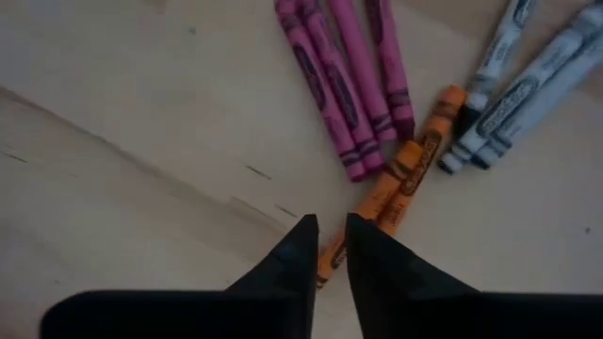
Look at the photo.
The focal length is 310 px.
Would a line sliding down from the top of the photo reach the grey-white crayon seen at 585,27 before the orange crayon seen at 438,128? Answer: yes
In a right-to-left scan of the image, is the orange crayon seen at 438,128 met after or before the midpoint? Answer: before
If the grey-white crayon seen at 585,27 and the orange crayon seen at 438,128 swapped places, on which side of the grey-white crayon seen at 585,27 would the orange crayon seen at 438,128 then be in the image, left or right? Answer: right
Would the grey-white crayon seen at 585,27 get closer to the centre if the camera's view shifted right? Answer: yes
